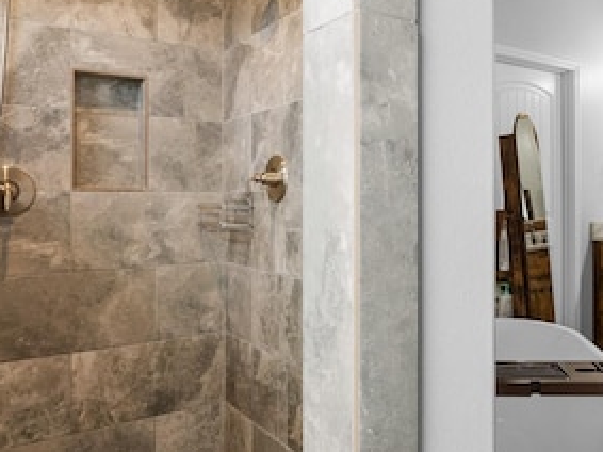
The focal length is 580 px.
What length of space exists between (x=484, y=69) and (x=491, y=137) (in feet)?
0.39

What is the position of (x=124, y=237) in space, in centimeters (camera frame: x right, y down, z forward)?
(-66, 4, 244)

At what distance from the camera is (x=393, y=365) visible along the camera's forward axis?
0.87m

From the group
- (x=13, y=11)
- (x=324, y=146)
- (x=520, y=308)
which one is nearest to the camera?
(x=324, y=146)

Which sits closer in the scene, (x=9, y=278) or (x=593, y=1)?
(x=9, y=278)

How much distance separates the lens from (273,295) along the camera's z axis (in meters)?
2.16

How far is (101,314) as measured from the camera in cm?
242

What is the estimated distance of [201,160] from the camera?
2.54 m

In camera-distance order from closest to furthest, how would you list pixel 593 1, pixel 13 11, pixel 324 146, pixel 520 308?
pixel 324 146
pixel 13 11
pixel 520 308
pixel 593 1

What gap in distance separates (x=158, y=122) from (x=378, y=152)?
1774 mm

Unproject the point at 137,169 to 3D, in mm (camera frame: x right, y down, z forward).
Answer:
(-630, -236, 2480)

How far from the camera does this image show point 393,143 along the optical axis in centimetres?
84

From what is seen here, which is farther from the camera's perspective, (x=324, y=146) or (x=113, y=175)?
(x=113, y=175)

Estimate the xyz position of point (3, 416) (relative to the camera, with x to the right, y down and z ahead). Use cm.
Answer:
(-99, 65, 229)

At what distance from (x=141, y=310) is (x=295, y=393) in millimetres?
782

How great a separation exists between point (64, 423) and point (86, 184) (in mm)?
879

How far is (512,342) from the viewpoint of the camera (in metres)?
2.27

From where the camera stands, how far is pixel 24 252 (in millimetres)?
2299

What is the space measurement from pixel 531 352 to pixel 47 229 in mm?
1881

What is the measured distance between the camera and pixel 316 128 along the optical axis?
0.93 metres

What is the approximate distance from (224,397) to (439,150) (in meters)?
1.97

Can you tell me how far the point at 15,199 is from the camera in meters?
2.23
